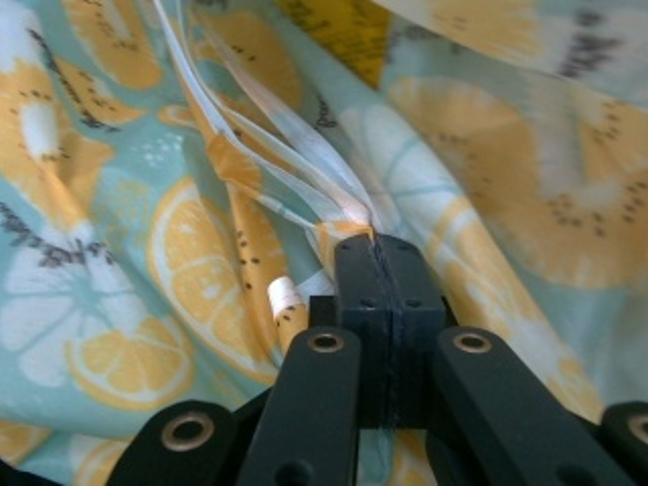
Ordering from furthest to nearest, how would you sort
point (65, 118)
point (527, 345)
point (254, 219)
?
point (65, 118), point (254, 219), point (527, 345)

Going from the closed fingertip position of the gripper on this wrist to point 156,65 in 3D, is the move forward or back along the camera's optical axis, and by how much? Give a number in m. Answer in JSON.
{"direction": "forward", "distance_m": 0.030}

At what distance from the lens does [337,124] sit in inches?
4.71

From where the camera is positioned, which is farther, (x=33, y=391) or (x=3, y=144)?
(x=3, y=144)

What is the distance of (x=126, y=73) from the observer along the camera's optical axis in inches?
5.57

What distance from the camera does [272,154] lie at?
0.378 feet

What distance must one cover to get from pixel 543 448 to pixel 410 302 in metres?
0.03

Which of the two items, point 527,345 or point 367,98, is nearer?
point 527,345

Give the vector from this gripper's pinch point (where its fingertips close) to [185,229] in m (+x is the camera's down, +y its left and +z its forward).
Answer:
(-0.010, 0.047, 0.001)

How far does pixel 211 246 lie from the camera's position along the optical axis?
111mm

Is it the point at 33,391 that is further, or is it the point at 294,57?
the point at 294,57

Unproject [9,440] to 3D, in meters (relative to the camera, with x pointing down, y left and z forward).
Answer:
(0.046, 0.074, 0.104)

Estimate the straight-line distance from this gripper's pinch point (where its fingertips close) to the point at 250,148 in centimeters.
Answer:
4.4

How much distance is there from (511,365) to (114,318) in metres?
0.09

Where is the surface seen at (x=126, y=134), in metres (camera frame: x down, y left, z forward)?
(-0.034, 0.061, 0.138)

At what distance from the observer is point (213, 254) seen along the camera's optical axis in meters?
0.11

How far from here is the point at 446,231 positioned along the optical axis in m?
0.10

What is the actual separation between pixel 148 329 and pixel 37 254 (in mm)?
38

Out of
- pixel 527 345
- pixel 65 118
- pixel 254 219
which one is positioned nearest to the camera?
pixel 527 345

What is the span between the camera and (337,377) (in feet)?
0.20

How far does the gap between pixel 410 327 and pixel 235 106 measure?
3.27 inches

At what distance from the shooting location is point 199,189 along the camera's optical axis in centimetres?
12.1

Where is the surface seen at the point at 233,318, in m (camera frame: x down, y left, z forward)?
(0.017, 0.021, 0.102)

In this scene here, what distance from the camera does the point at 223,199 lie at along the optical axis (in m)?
0.12

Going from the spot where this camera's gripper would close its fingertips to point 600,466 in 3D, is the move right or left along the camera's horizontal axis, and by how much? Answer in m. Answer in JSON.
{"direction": "right", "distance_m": 0.018}

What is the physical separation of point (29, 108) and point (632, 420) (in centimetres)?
16.1

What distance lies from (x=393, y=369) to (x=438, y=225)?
3.6cm
